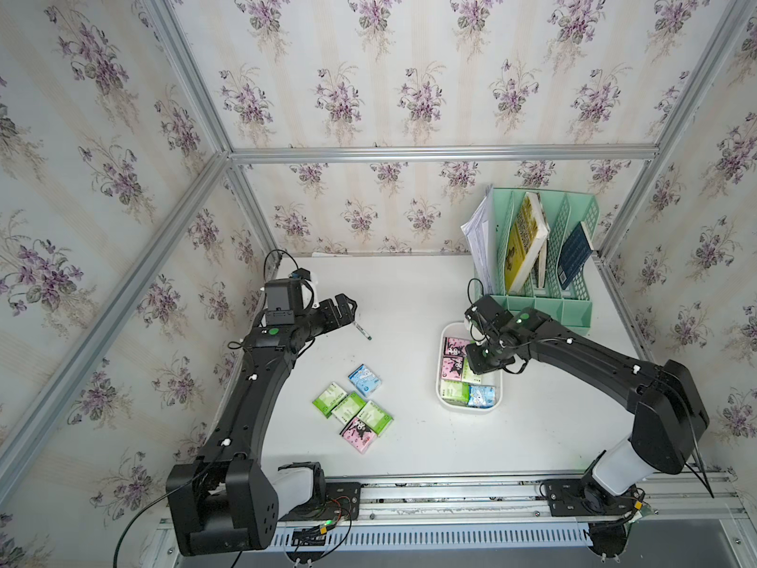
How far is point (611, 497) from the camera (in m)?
0.64
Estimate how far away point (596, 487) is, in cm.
65.3
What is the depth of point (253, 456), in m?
0.42
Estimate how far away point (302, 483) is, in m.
0.61
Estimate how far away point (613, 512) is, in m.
0.73
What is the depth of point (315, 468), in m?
0.67
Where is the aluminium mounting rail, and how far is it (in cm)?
(672, 496), 77.0 cm
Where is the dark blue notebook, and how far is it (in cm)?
(571, 260), 108.7 cm
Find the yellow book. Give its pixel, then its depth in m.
(519, 264), 1.010 m
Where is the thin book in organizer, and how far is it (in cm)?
(542, 265), 105.5 cm
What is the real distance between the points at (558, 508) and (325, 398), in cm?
58.5
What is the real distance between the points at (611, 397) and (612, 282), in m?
0.83
